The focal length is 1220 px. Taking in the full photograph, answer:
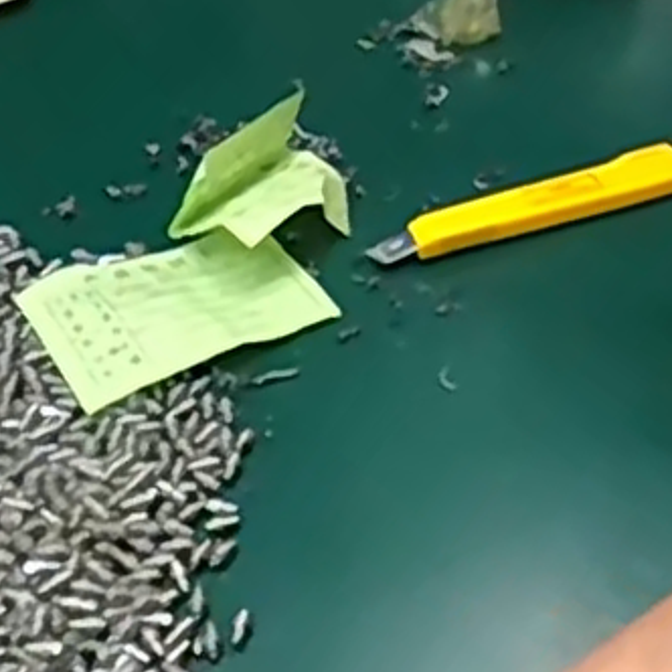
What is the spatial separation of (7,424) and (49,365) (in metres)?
0.025

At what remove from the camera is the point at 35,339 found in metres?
0.415

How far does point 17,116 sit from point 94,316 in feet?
1.081

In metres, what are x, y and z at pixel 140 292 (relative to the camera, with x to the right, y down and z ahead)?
(-0.067, -0.015, 0.430)

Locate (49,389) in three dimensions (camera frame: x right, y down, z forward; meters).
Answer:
(-0.091, 0.017, 0.406)

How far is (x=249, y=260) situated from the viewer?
0.448 m

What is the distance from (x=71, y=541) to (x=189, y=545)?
0.033 meters

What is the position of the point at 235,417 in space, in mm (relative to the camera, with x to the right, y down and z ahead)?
(-32, 26, 397)

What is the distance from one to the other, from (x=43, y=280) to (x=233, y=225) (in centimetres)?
6.9

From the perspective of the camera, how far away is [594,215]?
1.496 feet

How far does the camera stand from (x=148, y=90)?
70.3 centimetres

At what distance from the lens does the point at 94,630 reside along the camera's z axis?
0.342 m

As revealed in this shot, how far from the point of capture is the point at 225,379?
0.407 m

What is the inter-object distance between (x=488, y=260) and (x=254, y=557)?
0.143m

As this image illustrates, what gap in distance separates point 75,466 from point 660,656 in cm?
19.9

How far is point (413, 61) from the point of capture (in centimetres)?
53.3

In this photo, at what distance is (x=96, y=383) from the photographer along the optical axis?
0.401 metres

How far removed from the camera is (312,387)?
40.4 centimetres
